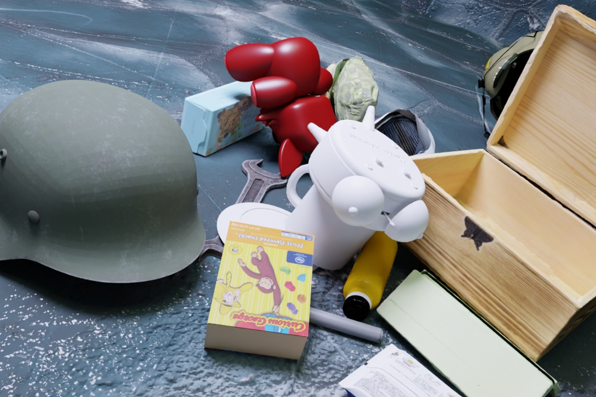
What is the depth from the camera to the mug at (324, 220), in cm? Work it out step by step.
Opposite edges: (288, 180), (357, 252)
True size across the view ≈ 11.9 cm
Size in the image = √((357 - 288)² + (252 - 180)²) = 100 px
Focal length ≈ 560 px
Distance = focal length × true size / size in the image = 560 × 11.9 / 100 = 66.6 cm
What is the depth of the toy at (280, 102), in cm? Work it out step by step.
Opposite edges: (235, 46), (297, 168)
True size across the view ≈ 20.6 cm
Size in the image = √((297 - 235)² + (168 - 46)²) = 137 px
Distance = focal length × true size / size in the image = 560 × 20.6 / 137 = 84.2 cm
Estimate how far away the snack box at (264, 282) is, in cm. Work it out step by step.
Opposite edges: (271, 228), (254, 353)
True size across the view ≈ 12.4 cm
Size in the image = √((271 - 254)² + (353 - 228)²) = 126 px
Distance = focal length × true size / size in the image = 560 × 12.4 / 126 = 55.1 cm
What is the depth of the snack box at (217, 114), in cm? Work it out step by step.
Opposite edges: (184, 134), (259, 109)
True size across the view ≈ 12.2 cm
Size in the image = √((259 - 184)² + (134 - 109)²) = 79 px
Distance = focal length × true size / size in the image = 560 × 12.2 / 79 = 86.5 cm
